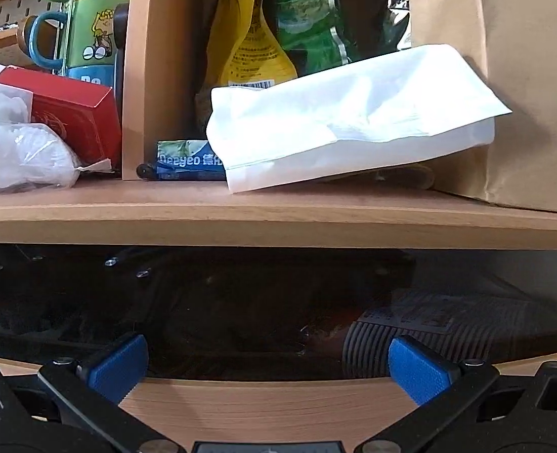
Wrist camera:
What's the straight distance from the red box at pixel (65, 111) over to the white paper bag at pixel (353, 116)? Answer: Somewhere around 159 millimeters.
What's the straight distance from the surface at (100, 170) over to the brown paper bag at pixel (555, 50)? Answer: Somewhere around 240 millimeters.
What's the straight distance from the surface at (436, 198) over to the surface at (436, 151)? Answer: Somewhere around 33 millimeters.
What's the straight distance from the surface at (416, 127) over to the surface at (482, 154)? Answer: Somewhere around 41 millimeters.
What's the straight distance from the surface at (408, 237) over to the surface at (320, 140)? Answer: Somewhere around 42 millimeters.
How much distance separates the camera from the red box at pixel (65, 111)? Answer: It's 179 millimeters away.
